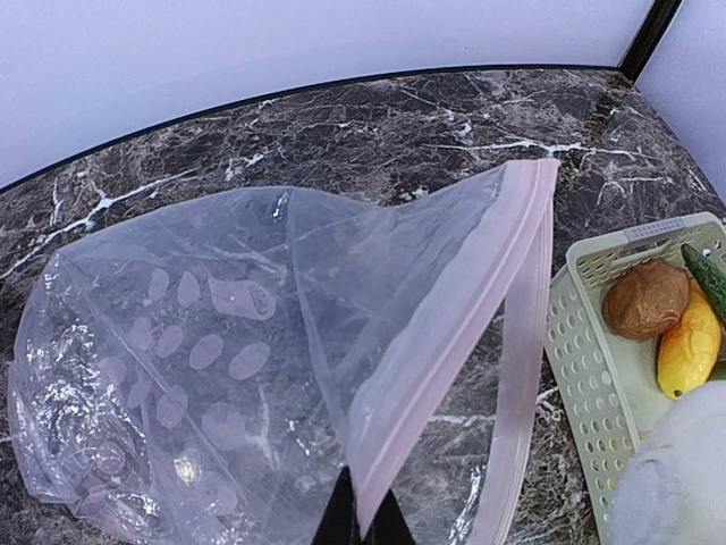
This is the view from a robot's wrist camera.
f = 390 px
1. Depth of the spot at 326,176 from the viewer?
0.345 metres or so.
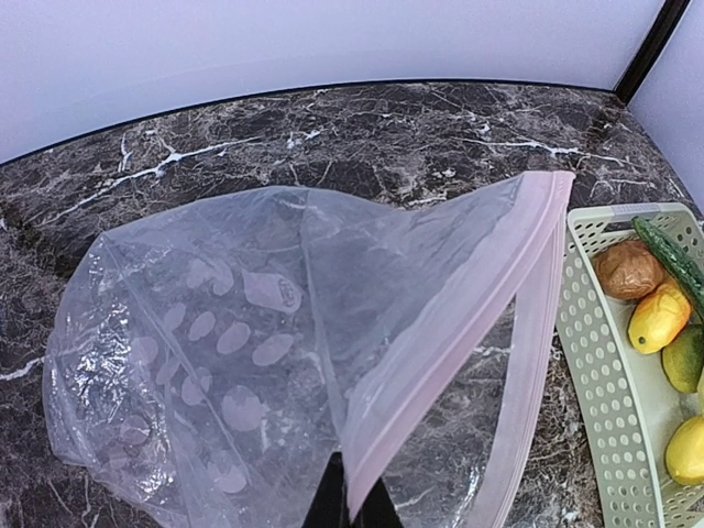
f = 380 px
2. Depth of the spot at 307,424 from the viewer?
0.249 metres or so.
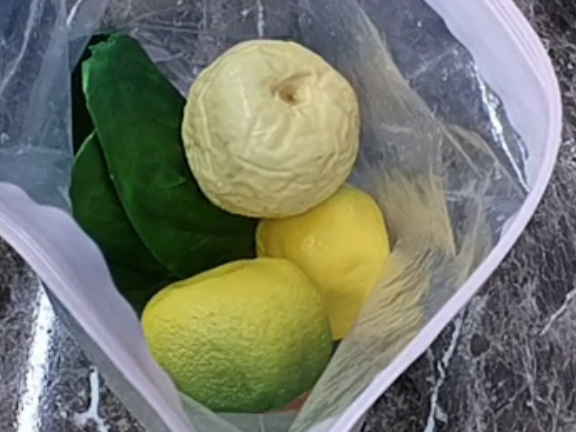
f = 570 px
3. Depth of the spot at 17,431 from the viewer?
0.335 metres or so.
